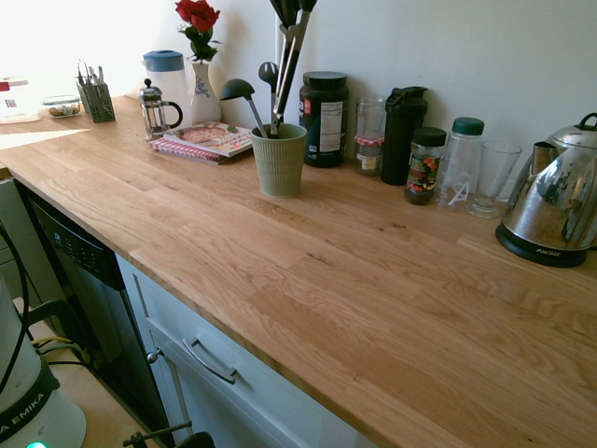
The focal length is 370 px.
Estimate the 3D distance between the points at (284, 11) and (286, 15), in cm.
0.8
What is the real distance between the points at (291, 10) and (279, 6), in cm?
2.4
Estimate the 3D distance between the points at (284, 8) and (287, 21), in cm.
2.3
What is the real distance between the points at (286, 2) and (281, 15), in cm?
3.3
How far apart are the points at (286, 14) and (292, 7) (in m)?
0.017
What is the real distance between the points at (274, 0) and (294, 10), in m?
0.041
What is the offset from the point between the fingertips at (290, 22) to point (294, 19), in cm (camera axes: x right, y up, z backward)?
0.7, 0.3, 0.9
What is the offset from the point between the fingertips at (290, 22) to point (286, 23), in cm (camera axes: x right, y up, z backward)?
-0.7, -0.6, 0.8
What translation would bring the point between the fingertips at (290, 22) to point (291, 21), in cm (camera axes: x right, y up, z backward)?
0.2, -0.3, 1.2
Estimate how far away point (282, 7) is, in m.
0.695
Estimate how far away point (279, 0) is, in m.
0.687
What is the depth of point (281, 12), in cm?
70.8
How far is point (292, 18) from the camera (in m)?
0.715
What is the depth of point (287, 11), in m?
0.697
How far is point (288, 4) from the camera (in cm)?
68.9
